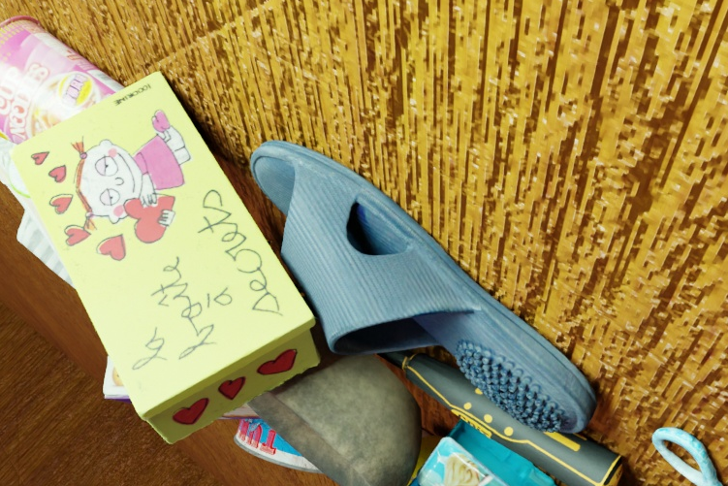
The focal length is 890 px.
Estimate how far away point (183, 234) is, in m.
0.545
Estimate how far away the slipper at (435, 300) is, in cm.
55.1
